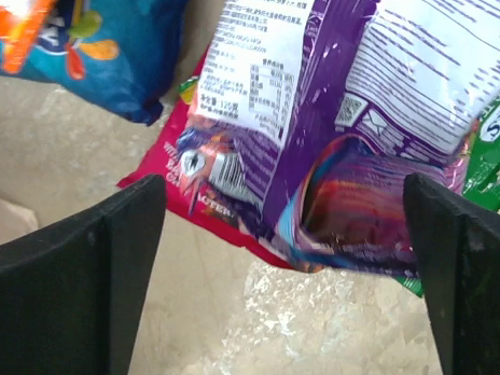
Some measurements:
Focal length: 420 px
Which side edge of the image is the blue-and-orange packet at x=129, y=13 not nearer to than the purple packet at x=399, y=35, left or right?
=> right
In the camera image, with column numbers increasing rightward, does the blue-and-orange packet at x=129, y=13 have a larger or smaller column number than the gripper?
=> smaller
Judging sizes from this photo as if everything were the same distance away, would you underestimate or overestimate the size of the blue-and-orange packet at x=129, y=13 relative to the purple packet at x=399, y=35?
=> underestimate
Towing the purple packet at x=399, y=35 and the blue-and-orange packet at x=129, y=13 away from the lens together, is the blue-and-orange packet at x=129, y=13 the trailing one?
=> no
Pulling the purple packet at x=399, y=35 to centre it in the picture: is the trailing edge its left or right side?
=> right
